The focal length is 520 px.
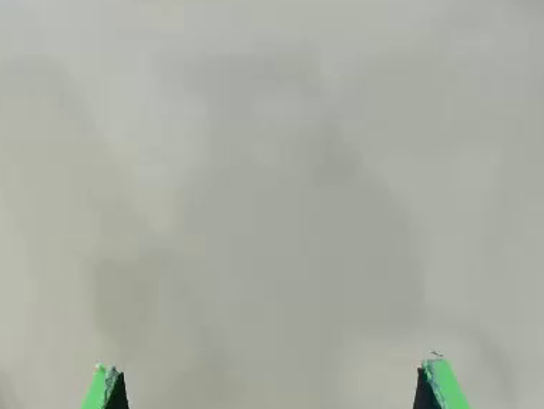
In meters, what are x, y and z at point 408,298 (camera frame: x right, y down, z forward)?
(0.063, 0.043, 0.231)

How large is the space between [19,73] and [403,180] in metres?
0.23

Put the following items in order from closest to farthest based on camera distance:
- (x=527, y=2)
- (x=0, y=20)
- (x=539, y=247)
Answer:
(x=539, y=247) → (x=527, y=2) → (x=0, y=20)

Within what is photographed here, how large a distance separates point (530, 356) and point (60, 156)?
26.5 centimetres

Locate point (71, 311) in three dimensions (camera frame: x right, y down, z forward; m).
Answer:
(-0.105, 0.055, 0.251)

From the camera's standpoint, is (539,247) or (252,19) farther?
(252,19)

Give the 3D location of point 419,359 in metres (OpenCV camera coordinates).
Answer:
(0.069, 0.071, 0.225)

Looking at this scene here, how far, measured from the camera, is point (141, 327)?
0.804 feet

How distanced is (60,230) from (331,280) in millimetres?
144

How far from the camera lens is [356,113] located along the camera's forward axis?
0.25 metres

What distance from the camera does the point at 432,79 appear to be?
9.78 inches

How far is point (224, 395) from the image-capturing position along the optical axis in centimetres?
23.4

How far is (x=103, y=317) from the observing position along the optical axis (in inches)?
9.78

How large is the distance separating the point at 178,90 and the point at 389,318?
0.16 meters

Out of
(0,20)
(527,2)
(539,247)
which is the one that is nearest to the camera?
(539,247)

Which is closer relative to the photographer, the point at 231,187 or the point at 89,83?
the point at 231,187

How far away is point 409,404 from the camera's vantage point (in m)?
0.22

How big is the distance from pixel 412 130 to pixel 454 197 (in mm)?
39

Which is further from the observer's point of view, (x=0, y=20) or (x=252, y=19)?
(x=0, y=20)

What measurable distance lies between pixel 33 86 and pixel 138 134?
0.08 metres

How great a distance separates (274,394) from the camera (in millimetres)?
231

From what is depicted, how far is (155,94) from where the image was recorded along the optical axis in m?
0.27

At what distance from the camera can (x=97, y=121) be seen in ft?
0.88
